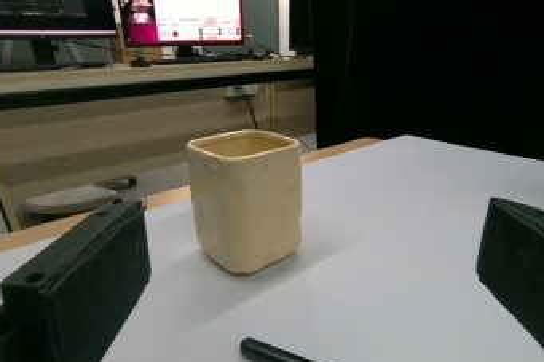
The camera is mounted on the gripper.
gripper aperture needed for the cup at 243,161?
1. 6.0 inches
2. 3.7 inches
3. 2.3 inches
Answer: 2. 3.7 inches
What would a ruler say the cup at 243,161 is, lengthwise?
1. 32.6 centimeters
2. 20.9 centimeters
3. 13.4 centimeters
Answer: 3. 13.4 centimeters
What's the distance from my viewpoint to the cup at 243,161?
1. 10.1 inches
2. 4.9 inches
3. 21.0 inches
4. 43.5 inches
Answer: 1. 10.1 inches
